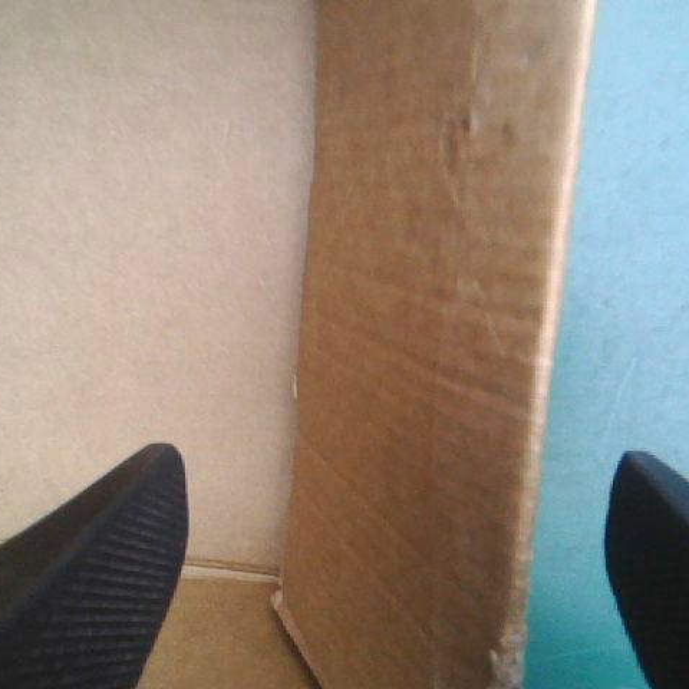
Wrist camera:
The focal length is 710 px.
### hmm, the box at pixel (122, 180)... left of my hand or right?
left

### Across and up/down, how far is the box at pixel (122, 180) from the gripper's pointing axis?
left 8.0cm; up 3.6cm

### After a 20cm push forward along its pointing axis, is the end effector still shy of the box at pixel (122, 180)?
nope

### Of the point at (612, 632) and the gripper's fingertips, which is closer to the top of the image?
the gripper's fingertips

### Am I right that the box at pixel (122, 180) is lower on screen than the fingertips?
nope

